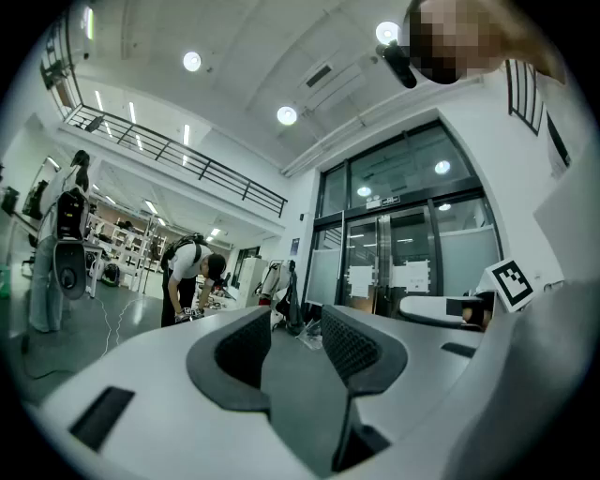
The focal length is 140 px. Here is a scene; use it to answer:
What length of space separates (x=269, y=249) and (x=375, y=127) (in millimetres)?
4743

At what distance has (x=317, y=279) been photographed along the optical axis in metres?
3.270

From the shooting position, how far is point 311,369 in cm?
139.7

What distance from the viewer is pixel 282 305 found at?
2.798 metres

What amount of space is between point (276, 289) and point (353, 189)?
303.5 centimetres

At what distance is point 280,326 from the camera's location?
2951mm

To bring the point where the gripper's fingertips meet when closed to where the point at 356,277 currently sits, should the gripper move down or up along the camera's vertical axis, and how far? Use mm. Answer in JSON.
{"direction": "down", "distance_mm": 712}

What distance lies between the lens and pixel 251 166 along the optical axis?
4.229 meters

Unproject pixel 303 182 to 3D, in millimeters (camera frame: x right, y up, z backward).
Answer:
(146, 1824, -4524)

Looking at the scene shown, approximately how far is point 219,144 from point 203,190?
1807mm

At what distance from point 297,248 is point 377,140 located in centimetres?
346.4

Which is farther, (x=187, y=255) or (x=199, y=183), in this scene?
(x=199, y=183)

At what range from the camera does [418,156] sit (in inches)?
87.62

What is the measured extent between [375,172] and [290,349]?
4.022 metres

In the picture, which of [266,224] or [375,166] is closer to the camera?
[375,166]

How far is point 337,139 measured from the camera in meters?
3.387

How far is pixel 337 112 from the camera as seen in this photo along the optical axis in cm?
304.7

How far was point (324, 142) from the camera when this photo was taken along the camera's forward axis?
3649 millimetres

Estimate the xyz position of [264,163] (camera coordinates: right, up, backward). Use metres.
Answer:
(-1.195, 2.602, -4.611)

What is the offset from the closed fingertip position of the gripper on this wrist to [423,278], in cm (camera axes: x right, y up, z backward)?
(182.3, -56.0, -154.9)

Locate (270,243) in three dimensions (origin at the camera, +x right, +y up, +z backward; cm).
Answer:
(-98.2, -20.4, -485.7)

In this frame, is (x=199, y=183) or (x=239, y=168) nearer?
(x=199, y=183)

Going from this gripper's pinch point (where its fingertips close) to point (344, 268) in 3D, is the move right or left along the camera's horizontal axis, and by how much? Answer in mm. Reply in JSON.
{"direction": "right", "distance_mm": 917}

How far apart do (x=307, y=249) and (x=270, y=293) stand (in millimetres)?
1410

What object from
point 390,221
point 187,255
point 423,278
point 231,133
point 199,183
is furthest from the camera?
point 231,133

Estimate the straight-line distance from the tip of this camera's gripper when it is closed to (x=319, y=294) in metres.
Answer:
3.257

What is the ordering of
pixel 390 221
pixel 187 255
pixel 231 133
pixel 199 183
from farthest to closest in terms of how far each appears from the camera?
1. pixel 231 133
2. pixel 199 183
3. pixel 390 221
4. pixel 187 255
